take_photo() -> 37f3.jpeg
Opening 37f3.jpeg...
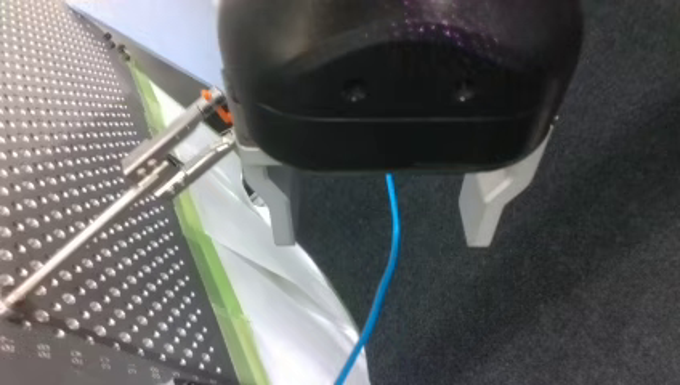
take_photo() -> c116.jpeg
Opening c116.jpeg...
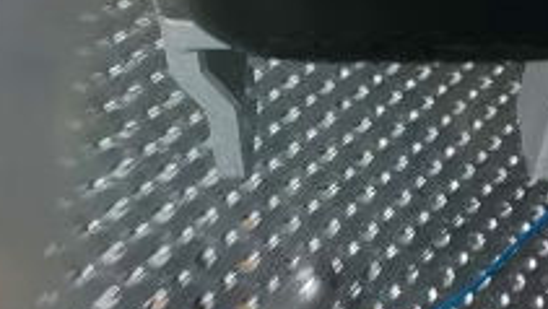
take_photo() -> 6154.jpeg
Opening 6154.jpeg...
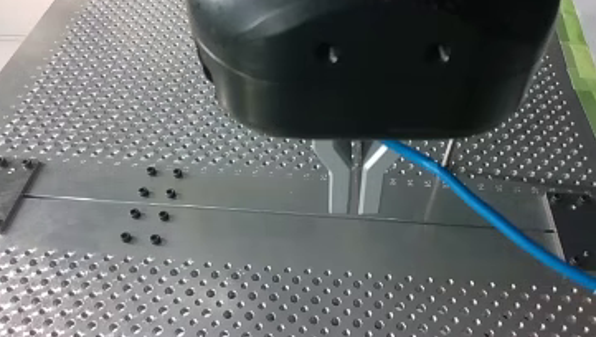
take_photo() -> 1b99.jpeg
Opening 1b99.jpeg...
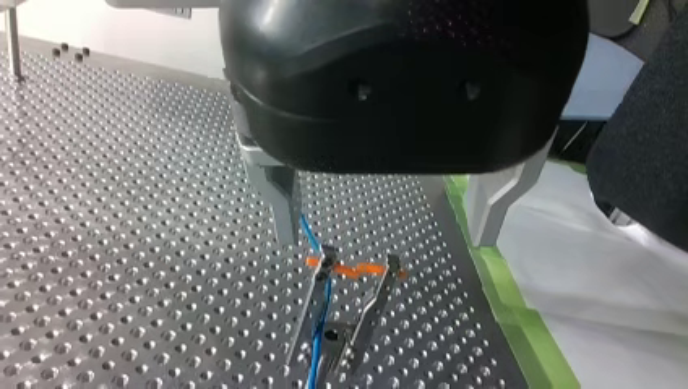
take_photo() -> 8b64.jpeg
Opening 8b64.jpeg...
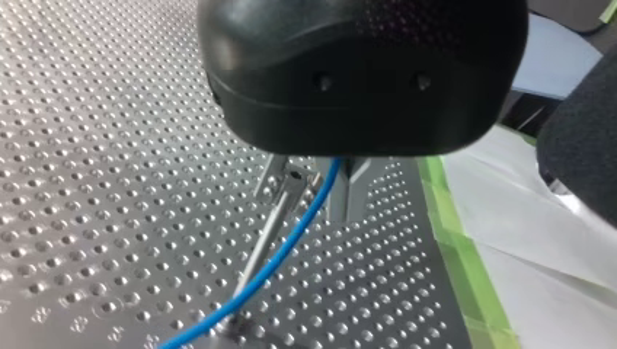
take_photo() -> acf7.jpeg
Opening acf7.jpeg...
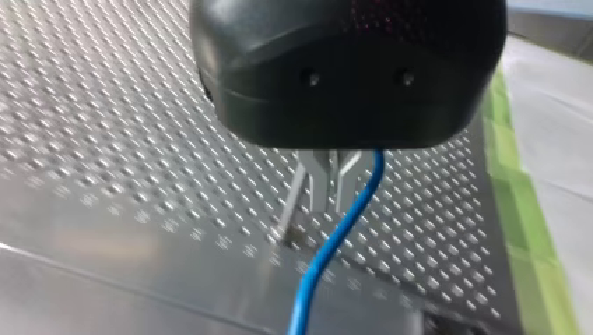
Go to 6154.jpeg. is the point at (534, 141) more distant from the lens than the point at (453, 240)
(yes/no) Yes.
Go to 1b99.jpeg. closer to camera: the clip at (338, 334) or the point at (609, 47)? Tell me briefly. the clip at (338, 334)
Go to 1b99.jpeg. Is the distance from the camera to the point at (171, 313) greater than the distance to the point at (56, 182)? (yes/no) No.
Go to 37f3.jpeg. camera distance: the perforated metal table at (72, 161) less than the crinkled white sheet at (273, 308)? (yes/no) Yes.
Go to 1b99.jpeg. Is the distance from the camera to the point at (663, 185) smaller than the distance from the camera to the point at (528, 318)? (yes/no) No.
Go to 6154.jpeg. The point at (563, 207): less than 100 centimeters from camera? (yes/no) Yes.
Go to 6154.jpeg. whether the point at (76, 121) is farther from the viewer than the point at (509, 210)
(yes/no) Yes.
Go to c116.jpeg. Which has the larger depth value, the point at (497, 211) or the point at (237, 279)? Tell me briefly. It would be the point at (497, 211).
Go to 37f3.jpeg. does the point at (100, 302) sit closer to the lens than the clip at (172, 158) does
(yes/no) No.
